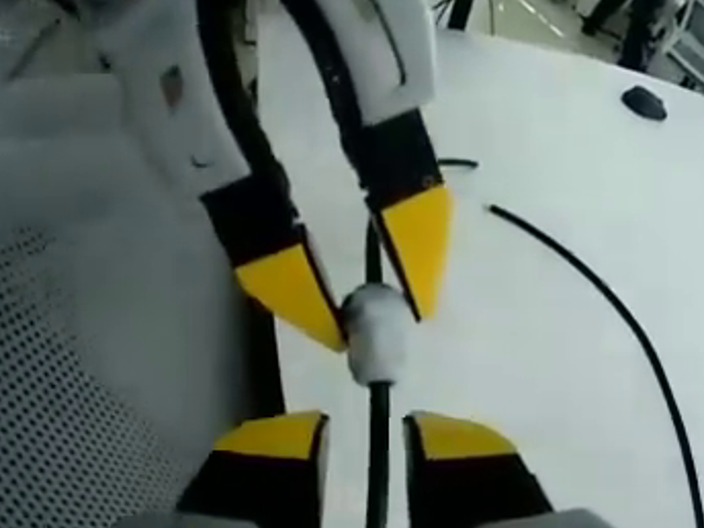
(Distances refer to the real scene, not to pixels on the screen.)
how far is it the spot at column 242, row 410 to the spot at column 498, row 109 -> About 41.3 cm.
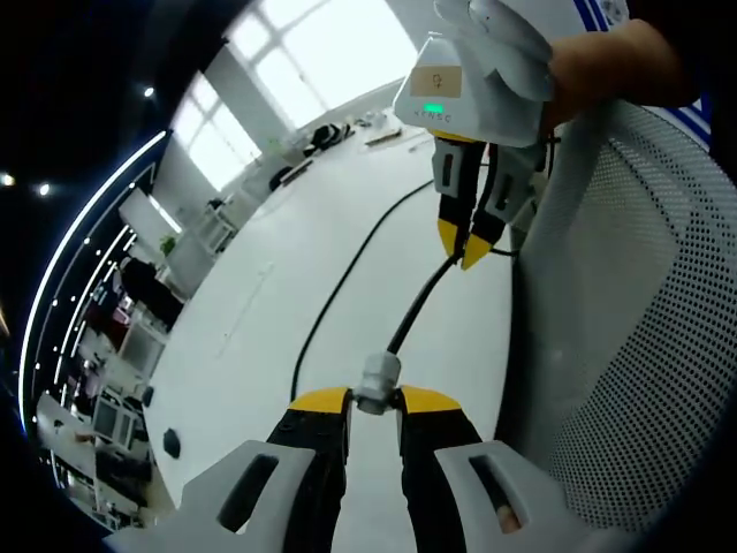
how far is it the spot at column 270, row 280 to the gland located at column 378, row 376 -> About 52.5 cm.
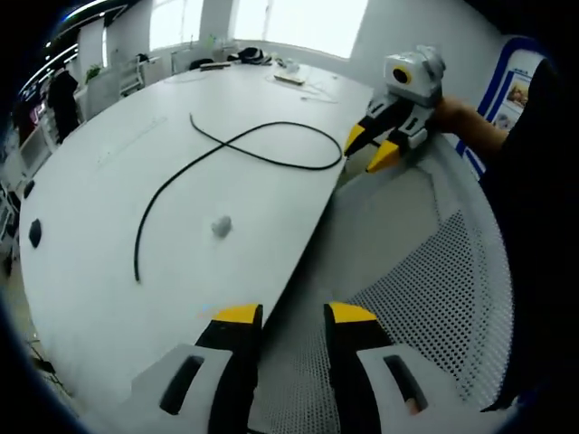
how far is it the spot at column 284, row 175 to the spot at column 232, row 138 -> About 18.0 cm.
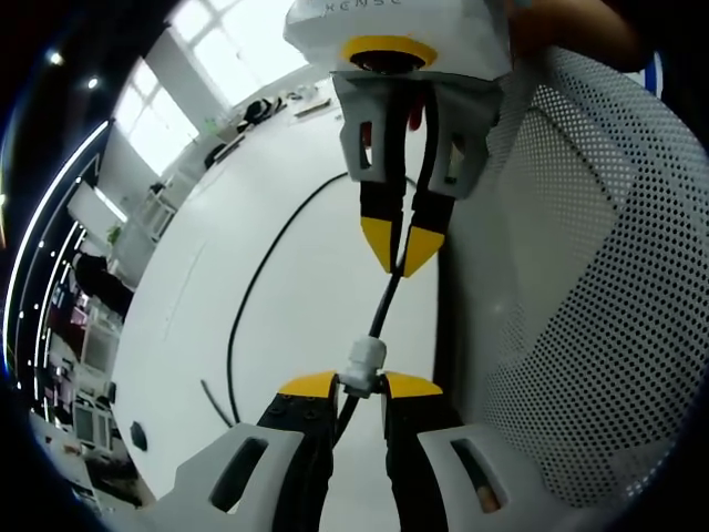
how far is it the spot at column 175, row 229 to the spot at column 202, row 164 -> About 72.9 cm.
